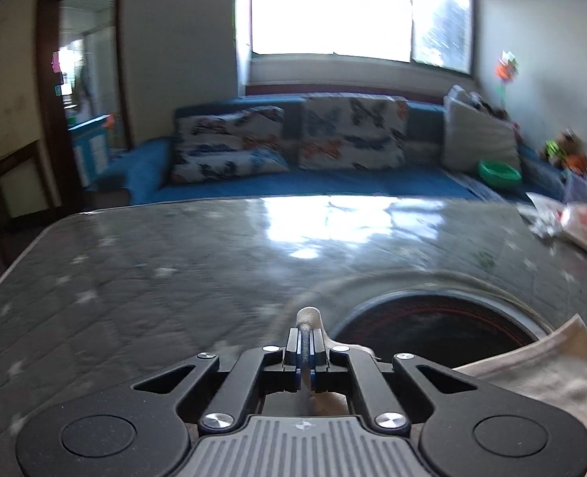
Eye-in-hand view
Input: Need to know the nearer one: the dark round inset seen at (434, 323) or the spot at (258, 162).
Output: the dark round inset seen at (434, 323)
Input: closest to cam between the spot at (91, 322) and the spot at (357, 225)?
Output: the spot at (91, 322)
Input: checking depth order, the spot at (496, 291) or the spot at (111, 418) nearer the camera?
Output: the spot at (111, 418)
